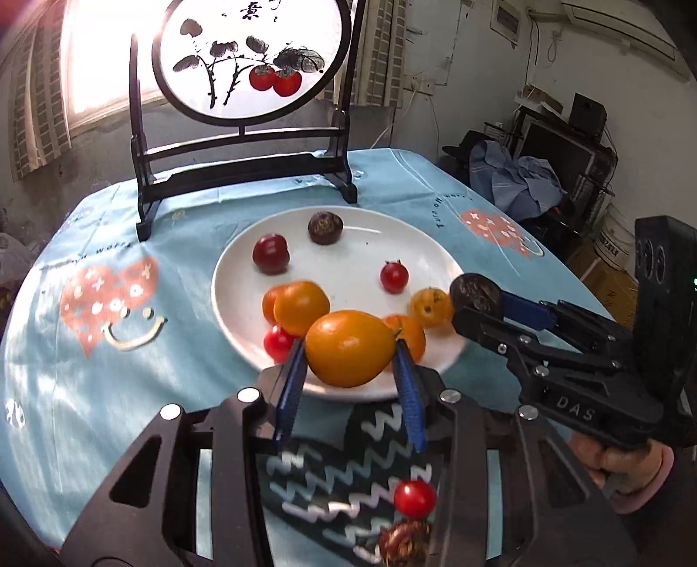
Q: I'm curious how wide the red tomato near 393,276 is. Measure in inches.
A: Looks like 1.2 inches.
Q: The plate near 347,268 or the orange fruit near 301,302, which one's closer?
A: The orange fruit sits closer.
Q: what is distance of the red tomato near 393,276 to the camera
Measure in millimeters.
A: About 269 millimeters.
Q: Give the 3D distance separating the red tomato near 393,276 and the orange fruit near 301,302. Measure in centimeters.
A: It comes to 12.2 centimeters.
